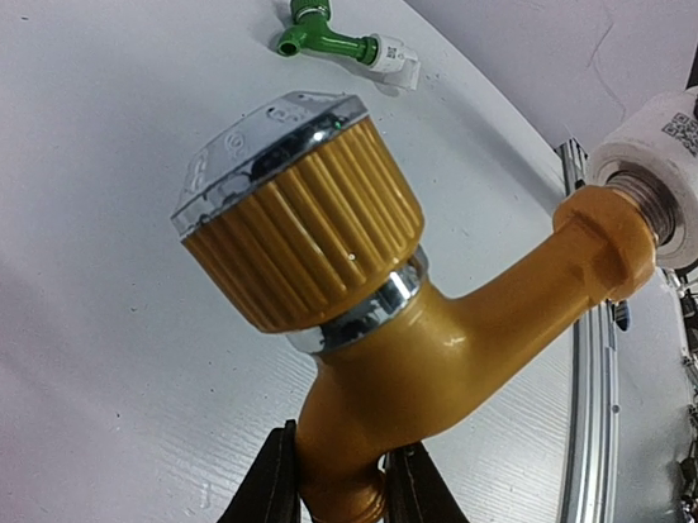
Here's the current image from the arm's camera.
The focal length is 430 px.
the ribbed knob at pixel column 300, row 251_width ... 22 millimetres
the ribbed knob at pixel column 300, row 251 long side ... 33 millimetres
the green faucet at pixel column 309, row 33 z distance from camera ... 362 millimetres
